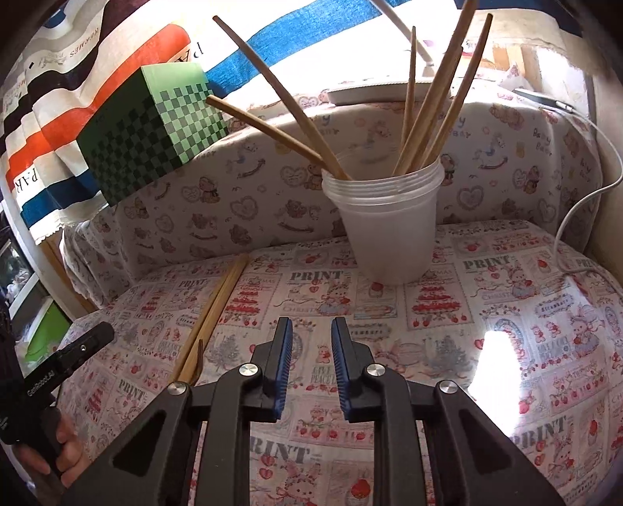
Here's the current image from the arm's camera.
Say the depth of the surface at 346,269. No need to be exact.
approximately 24 cm

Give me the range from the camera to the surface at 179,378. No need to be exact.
approximately 17 cm

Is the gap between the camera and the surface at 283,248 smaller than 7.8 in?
no

